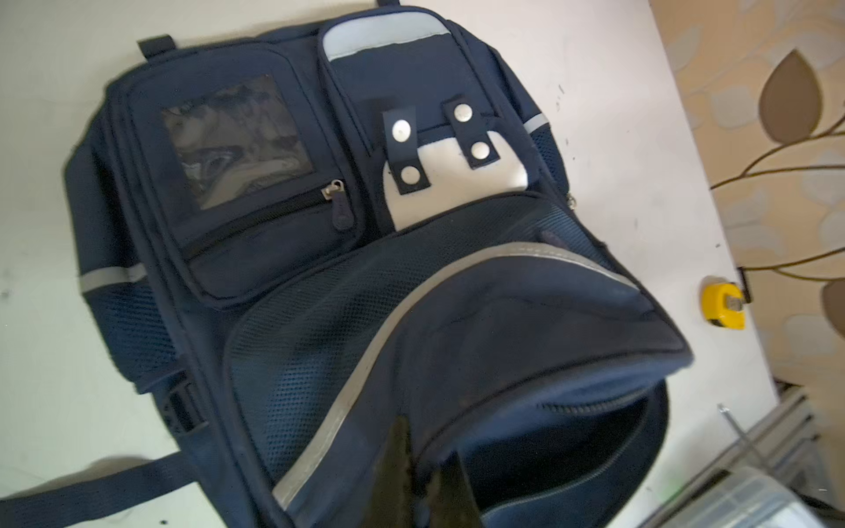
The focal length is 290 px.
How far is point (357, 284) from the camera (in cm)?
18.3
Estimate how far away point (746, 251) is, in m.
0.48
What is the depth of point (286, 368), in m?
0.17
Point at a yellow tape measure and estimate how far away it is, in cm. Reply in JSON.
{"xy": [723, 295], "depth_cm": 40.3}
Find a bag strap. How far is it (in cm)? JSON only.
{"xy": [86, 501], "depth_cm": 20.6}
